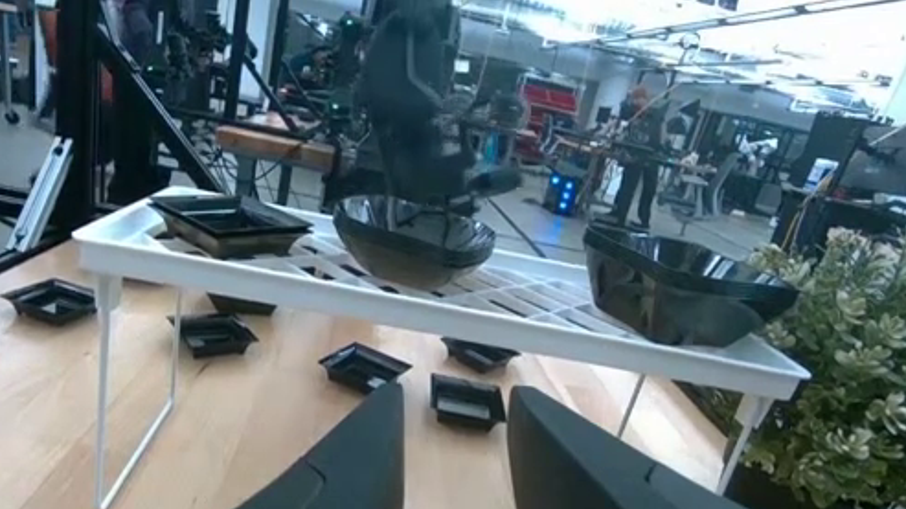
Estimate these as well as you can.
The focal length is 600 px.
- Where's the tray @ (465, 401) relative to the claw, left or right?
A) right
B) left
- A
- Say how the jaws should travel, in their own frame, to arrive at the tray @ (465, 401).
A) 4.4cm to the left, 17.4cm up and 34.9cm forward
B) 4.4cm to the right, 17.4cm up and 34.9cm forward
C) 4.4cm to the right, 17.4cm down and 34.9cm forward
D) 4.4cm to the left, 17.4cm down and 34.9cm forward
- C
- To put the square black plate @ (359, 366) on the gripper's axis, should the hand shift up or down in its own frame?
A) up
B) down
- B
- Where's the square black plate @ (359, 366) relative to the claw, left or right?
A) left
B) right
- A
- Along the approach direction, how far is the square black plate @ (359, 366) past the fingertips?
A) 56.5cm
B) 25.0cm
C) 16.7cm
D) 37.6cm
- D
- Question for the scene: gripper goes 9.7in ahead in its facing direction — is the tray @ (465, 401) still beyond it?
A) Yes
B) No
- A
